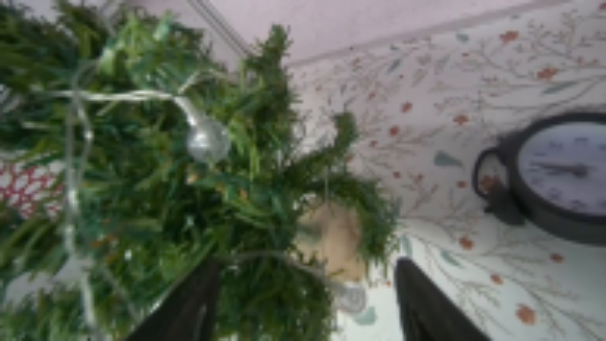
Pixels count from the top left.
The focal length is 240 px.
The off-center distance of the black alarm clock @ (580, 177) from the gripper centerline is 20.3 centimetres right.
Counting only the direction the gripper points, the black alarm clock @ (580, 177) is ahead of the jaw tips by 8.5 centimetres.
